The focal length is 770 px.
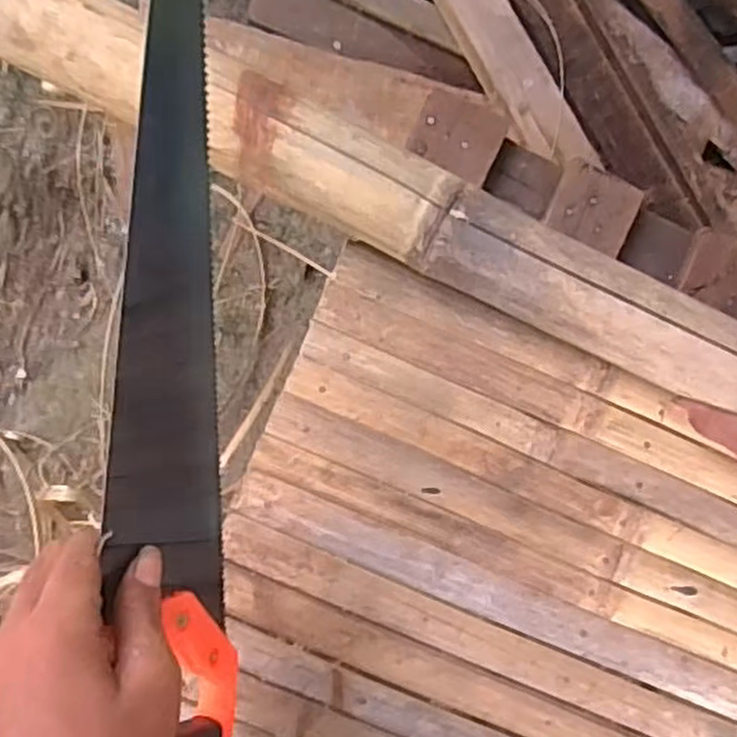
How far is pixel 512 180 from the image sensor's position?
54.2 cm

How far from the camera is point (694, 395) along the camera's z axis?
0.465 metres

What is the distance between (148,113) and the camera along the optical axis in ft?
1.112

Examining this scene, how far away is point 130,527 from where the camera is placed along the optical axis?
36.5 cm

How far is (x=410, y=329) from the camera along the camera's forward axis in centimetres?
50.7

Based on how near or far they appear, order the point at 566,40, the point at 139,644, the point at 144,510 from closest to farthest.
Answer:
the point at 139,644 → the point at 144,510 → the point at 566,40

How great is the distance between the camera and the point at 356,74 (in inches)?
35.81

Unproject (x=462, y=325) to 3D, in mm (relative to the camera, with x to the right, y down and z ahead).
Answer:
(64, -28, 510)

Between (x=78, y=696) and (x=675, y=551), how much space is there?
37.6 cm

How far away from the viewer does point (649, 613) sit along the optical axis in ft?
1.641

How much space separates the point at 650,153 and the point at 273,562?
2.125ft

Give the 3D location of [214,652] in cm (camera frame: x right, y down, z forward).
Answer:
(-8.2, 15.5, 42.8)

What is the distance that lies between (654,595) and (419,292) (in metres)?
0.263

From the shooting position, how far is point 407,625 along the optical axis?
504 mm

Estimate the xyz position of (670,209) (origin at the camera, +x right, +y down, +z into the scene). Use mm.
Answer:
(351, -185, 859)

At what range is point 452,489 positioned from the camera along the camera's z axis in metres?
0.507

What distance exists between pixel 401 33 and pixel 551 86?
0.193 meters

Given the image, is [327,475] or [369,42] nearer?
[327,475]

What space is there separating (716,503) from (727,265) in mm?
170

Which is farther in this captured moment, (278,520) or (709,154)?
(709,154)

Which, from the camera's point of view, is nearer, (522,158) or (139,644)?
(139,644)

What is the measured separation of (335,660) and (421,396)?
0.598ft

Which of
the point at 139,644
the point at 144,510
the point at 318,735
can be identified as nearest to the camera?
the point at 139,644
